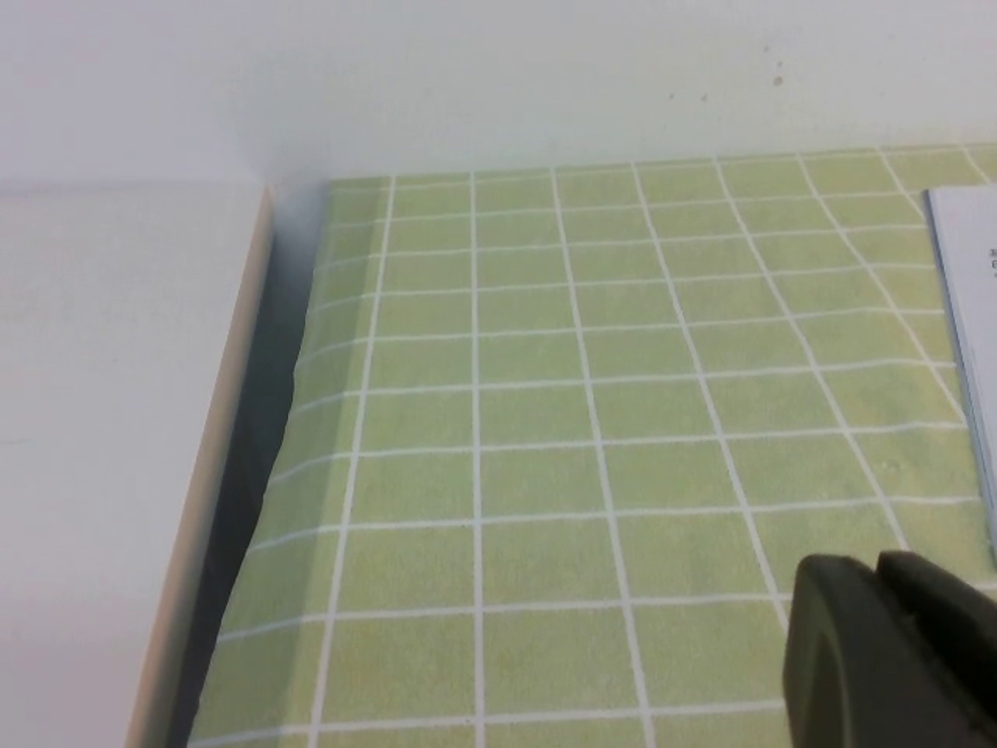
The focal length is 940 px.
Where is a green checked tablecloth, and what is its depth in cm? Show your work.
Location: (546, 468)
Opposite edges: (284, 447), (969, 447)
Span in pixels = 969 - 284 = 685 px
True span ≈ 27.8 cm
Depth = focal length × true span / span in pixels = 940 × 27.8 / 685 = 38.1 cm
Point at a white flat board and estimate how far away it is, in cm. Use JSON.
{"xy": [109, 452], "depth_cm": 40.0}
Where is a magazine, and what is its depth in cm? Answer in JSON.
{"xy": [974, 312], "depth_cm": 45.1}
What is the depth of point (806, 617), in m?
0.107
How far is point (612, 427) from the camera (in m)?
0.395
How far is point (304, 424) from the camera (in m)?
0.410
